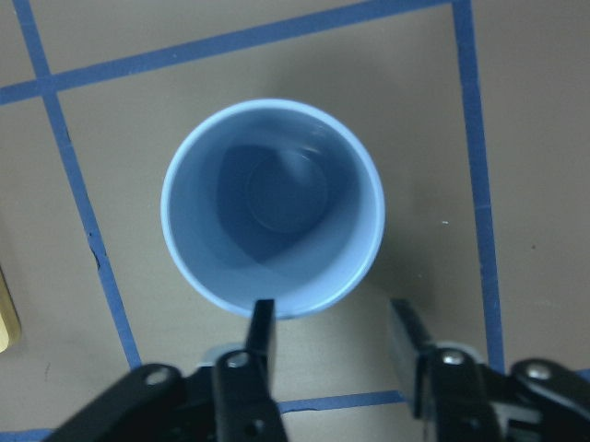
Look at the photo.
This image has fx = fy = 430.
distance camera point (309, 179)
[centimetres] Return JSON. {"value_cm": 25.1}
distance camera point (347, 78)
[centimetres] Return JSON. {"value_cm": 23.6}
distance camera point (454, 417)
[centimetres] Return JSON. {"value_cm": 9.0}
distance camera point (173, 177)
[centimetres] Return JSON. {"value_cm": 16.5}
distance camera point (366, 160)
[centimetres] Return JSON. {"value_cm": 16.7}
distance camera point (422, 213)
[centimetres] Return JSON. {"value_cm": 25.3}
